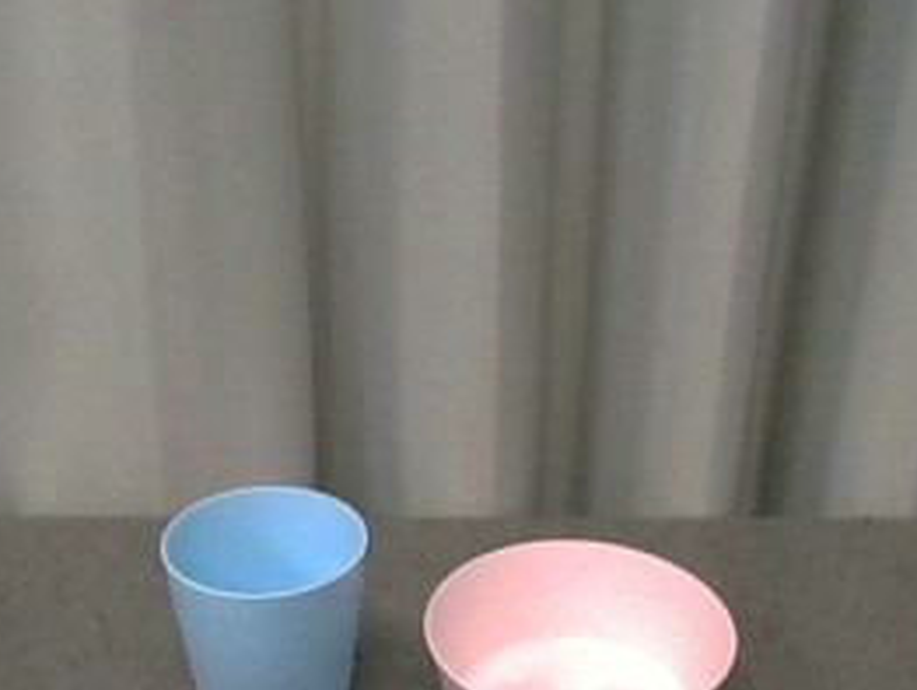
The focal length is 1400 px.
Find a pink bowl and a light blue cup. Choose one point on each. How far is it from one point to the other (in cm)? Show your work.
Pink bowl: at (582, 653), depth: about 58.5 cm
Light blue cup: at (264, 558), depth: about 55.6 cm
Difference across the image: about 13.7 cm
Depth difference = 58.5 - 55.6 = 2.9 cm
Straight-line distance = sqrt(difference across the image^2 + depth difference^2) = sqrt(13.7^2 + 2.9^2) = 14.0 cm
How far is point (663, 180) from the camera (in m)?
0.629
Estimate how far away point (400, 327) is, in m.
0.654
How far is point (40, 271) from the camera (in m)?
0.631
